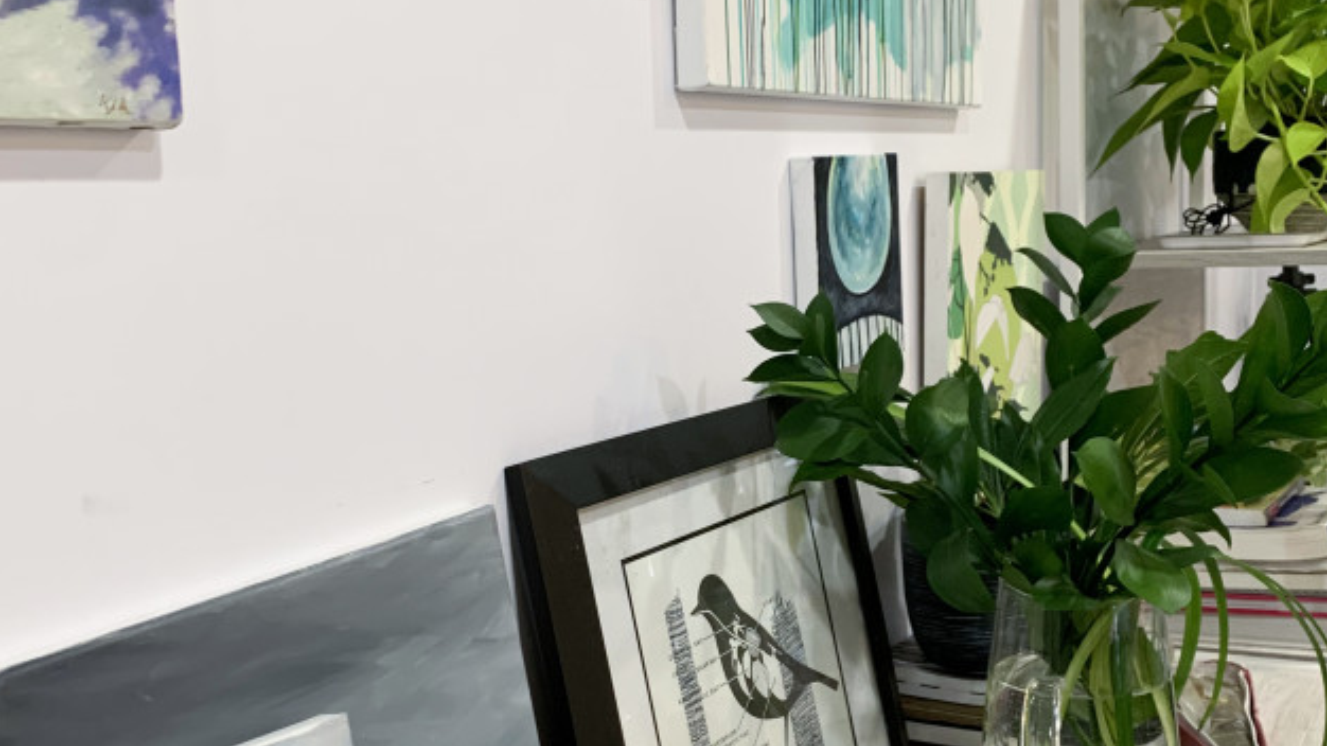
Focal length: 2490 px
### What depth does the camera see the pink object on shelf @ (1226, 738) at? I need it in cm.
Approximately 195.7 centimetres

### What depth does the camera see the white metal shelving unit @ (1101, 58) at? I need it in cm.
Approximately 244.8 centimetres

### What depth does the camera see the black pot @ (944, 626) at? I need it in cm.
Approximately 195.8 centimetres

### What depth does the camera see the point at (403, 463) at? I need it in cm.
Approximately 147.8 centimetres

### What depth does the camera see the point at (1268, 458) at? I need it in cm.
Approximately 163.3 centimetres

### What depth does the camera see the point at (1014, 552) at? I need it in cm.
Approximately 171.1 centimetres

